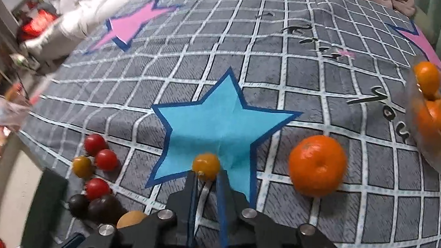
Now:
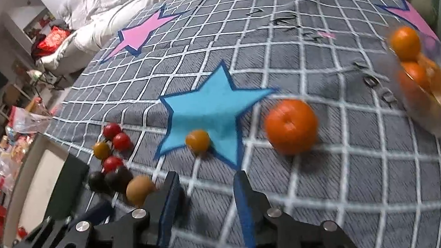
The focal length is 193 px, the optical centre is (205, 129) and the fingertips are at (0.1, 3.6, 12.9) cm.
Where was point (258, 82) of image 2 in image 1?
[273, 101]
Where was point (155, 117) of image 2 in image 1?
[147, 133]
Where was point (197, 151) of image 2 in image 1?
[205, 178]
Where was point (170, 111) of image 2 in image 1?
[167, 127]
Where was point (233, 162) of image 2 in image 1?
[246, 199]
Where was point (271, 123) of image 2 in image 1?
[298, 163]
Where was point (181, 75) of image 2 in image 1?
[179, 80]
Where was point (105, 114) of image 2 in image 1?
[87, 119]
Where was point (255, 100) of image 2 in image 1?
[272, 126]
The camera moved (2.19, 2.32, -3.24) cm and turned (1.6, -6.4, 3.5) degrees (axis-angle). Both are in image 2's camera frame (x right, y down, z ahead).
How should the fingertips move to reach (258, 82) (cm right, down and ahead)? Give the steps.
Same point in image 1: (273, 101)
Lens distortion: small
Without the rotation = (273, 101) rotated by (-1.6, 6.4, -3.5) degrees = (296, 100)
Shift in x = 296 - 258 = 38 px
Pixels from centre = 296 - 205 = 91 px
Depth = (focal length · move right - pixels from centre · move ahead) / shift = (193 · 2.19 - 91 · (-3.24)) / 38 = (422.67 - (-294.84)) / 38 = 717.51 / 38 = 18.9 cm
Right of the camera ≈ 5.4 cm
Down from the camera ≈ -4.8 cm
Offset = (right, down, depth) - fingertips = (5.4, -4.8, 18.9) - (0.1, 3.6, 12.9) = (5.3, -8.4, 6.0) cm
Between the fingers? no
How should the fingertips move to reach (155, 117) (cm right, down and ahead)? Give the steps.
Same point in image 1: (147, 133)
Lens distortion: small
Without the rotation = (147, 133) rotated by (-1.6, 6.4, -3.5) degrees = (170, 141)
Shift in y = 141 - 117 = 24 px
Pixels from centre = 141 - 129 = 12 px
Depth = (focal length · move down - pixels from centre · move ahead) / shift = (193 · 2.32 - 12 · (-3.24)) / 24 = (447.76 - (-38.88)) / 24 = 486.64 / 24 = 20.3 cm
Right of the camera ≈ -5.4 cm
Down from the camera ≈ -1.2 cm
Offset = (right, down, depth) - fingertips = (-5.4, -1.2, 20.3) - (0.1, 3.6, 12.9) = (-5.5, -4.8, 7.4) cm
Between the fingers? no
